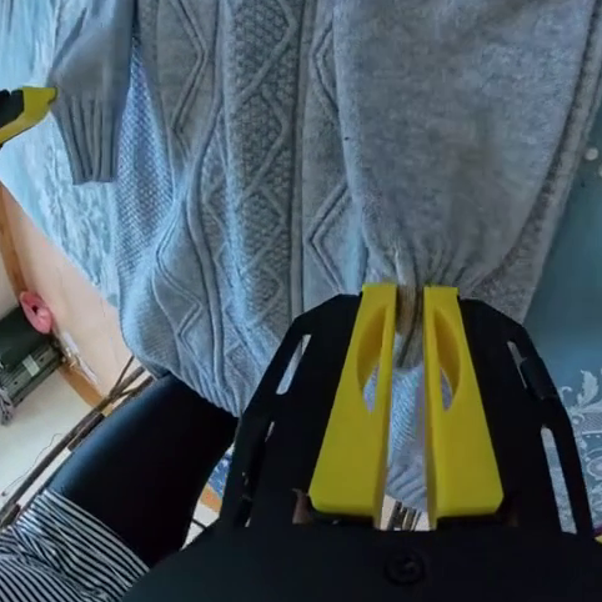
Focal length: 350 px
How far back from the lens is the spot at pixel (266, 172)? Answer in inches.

11.2 in

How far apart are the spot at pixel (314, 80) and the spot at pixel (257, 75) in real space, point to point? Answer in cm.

4.7 cm

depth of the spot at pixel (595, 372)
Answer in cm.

23.3 cm

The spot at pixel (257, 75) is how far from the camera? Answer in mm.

242 mm

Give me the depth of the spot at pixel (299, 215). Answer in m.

0.300 m

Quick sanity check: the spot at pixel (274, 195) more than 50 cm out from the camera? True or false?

False

